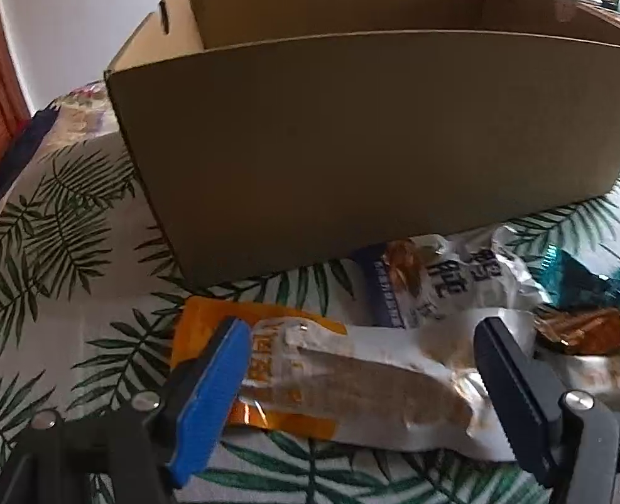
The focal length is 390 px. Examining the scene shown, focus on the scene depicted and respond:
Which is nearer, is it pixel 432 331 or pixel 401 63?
pixel 401 63

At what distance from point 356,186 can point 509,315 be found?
0.094m

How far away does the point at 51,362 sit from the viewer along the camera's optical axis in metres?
0.174

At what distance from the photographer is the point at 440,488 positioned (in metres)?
0.128

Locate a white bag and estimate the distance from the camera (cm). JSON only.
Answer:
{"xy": [443, 276], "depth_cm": 17.8}

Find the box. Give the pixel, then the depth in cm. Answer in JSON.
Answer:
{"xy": [367, 132], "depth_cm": 14.8}

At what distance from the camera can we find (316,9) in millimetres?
304

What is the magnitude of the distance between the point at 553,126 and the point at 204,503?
0.244 m

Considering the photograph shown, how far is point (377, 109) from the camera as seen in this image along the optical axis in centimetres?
14.0

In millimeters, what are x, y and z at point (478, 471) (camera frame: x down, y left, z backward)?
(93, -66, -131)

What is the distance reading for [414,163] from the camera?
0.546 feet

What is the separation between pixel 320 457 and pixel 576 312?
0.468ft

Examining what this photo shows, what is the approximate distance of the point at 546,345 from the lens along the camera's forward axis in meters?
0.154

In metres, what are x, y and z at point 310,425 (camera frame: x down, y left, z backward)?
(0.072, 0.002, -0.149)

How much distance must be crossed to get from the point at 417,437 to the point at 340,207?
0.107 m

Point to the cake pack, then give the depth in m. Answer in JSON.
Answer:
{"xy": [367, 382], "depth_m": 0.146}

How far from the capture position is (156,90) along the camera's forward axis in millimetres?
116

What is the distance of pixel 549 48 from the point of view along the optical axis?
0.416 feet

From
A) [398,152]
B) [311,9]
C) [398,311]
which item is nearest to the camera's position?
[398,152]

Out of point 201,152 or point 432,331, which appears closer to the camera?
point 201,152
